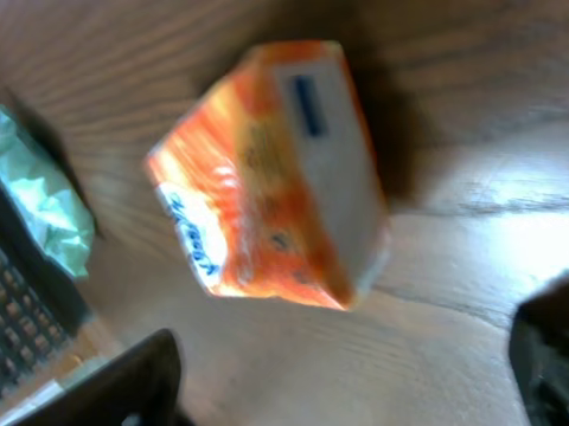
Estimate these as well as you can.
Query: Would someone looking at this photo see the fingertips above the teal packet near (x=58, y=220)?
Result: No.
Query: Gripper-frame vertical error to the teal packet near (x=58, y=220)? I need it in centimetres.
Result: Move 5.2 cm down.
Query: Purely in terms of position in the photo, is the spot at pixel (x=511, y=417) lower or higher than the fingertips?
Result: The spot at pixel (x=511, y=417) is lower in the photo.
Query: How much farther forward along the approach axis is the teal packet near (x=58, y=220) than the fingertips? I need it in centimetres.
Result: 17.9 cm more.
